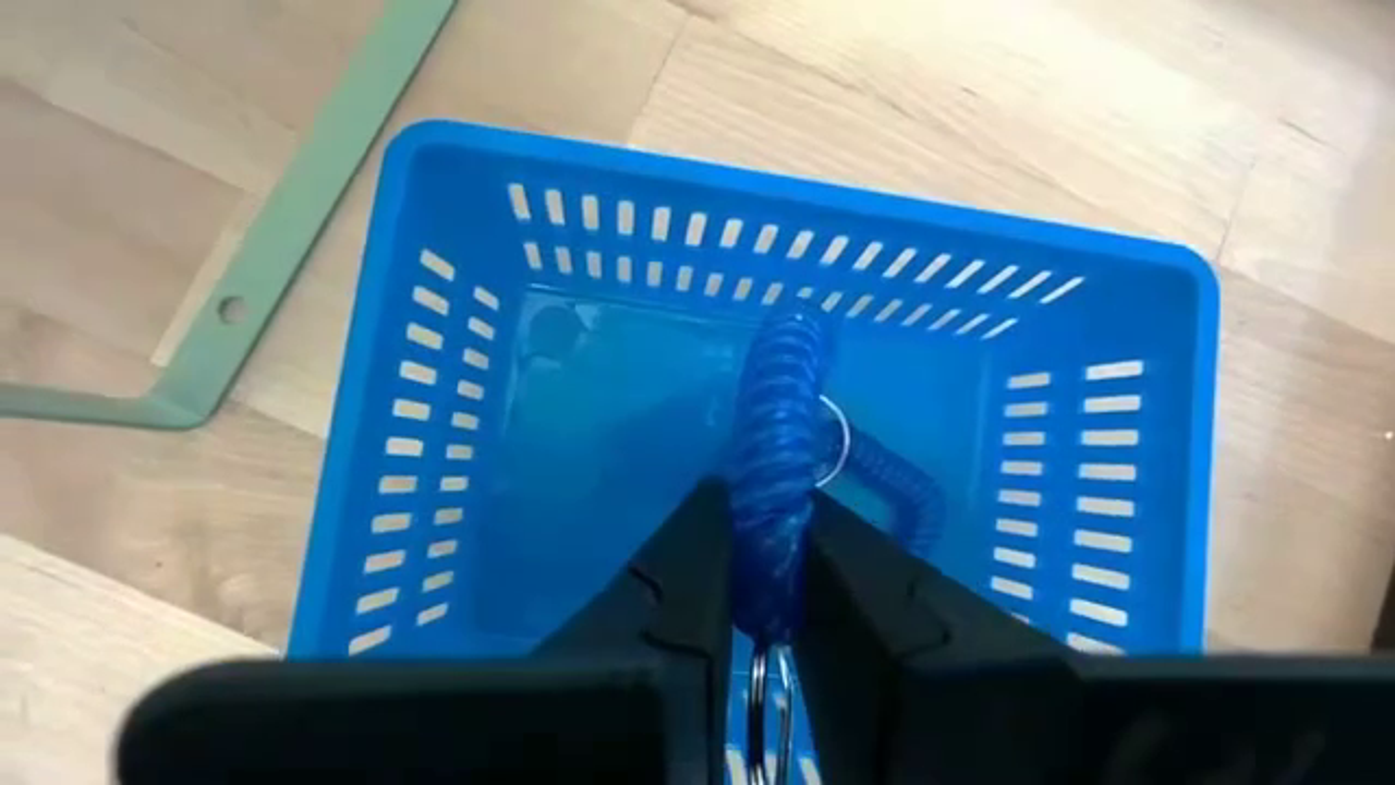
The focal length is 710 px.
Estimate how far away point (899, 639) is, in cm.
6.1
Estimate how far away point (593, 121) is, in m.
0.180
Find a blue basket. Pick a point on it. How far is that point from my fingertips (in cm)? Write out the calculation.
Where the fingertips would meet: pixel (762, 511), depth ≈ 10.9 cm
Blue basket: pixel (439, 439), depth ≈ 14.1 cm
Forward = object depth - fingertip depth = 14.1 - 10.9 = 3.2 cm
Right of the fingertips ≈ -6.1 cm
Down from the fingertips ≈ -0.9 cm
Total distance = sqrt(forward^2 + right^2 + down^2) = sqrt(3.2^2 + (-6.1)^2 + (-0.9)^2) = 6.9 cm
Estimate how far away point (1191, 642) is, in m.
0.124
